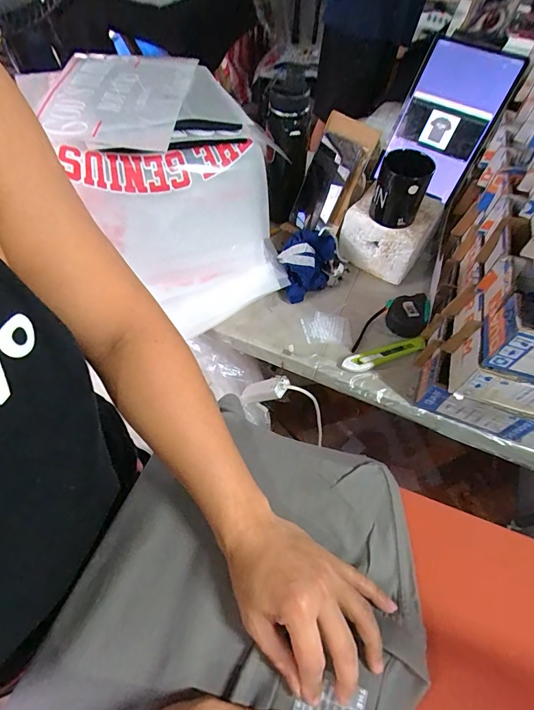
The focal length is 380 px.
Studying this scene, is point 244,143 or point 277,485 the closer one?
point 277,485

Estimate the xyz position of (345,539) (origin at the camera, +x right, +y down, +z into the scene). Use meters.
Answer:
(0.079, 0.185, 0.387)

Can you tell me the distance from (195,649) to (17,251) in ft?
1.15

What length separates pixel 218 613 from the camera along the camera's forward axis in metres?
0.35

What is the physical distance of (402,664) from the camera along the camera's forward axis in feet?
1.09

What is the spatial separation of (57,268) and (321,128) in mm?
1845

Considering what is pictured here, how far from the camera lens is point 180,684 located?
1.064 feet

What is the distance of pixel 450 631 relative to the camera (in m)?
0.36

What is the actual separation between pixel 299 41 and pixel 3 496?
282.6 cm

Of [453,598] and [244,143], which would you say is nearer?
[453,598]

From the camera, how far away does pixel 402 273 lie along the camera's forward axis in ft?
2.46

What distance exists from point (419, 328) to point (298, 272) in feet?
0.79

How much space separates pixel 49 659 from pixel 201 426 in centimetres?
23.7

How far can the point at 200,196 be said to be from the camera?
2.163ft

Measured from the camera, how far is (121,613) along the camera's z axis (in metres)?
0.35

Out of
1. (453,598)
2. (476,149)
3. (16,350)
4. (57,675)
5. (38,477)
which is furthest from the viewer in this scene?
(476,149)

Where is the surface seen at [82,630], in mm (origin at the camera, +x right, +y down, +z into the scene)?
(-166, 248, 346)

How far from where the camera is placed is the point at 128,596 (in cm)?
35.9

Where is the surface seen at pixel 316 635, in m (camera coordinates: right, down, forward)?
(0.039, 0.219, 0.301)

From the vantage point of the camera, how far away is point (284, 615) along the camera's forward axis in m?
0.30

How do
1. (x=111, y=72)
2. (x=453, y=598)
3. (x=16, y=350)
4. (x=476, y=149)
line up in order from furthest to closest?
(x=476, y=149)
(x=111, y=72)
(x=453, y=598)
(x=16, y=350)

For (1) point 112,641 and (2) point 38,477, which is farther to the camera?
(1) point 112,641

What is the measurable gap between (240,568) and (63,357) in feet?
0.75
